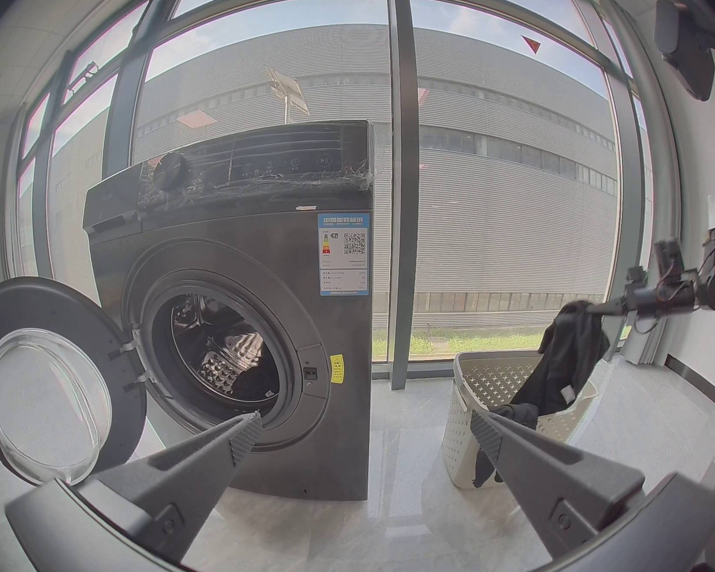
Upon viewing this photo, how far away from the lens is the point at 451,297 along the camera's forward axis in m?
0.998

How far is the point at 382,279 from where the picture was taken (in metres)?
0.959

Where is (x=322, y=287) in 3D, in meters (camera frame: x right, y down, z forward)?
(-0.049, 0.003, 0.308)

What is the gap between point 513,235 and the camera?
2.981 ft

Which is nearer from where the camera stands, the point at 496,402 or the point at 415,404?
the point at 496,402

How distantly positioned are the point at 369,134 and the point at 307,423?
487 millimetres

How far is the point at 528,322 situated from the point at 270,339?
1.285m

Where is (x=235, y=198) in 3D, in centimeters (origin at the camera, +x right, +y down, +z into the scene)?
(-16.4, -11.9, 27.3)

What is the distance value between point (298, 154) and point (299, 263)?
143mm

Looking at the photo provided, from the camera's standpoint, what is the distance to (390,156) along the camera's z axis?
2.736 feet

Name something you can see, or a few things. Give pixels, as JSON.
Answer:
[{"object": "hanging garment", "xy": [565, 361]}, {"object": "basket", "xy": [481, 394]}, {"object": "drum", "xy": [222, 361]}]

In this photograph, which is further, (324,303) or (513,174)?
(513,174)

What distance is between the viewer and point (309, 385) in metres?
0.358

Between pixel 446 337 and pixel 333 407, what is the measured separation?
0.840 metres

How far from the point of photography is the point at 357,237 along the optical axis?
292 millimetres

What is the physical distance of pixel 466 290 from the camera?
0.986m

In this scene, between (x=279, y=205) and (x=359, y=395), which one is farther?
(x=359, y=395)

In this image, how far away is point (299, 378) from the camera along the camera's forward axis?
1.170ft
